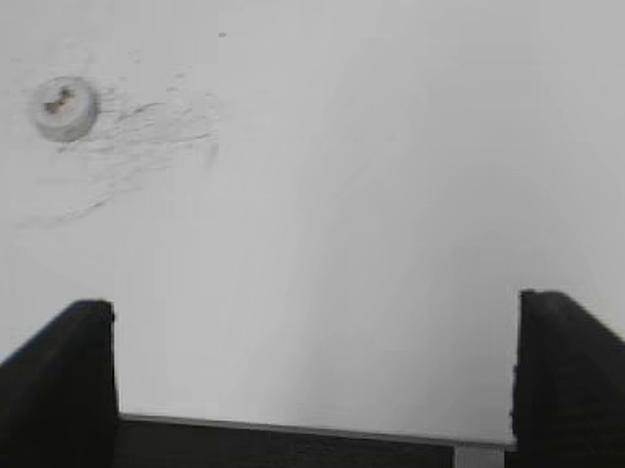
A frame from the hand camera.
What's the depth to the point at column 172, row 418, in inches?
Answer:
12.9 inches
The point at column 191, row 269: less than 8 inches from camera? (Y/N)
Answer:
N
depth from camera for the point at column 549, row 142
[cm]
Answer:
36.1 centimeters
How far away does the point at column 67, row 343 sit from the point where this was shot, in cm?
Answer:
10.2 centimeters
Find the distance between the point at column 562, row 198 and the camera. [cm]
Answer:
35.1 centimeters
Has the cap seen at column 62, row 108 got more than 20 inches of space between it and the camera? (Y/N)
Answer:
N
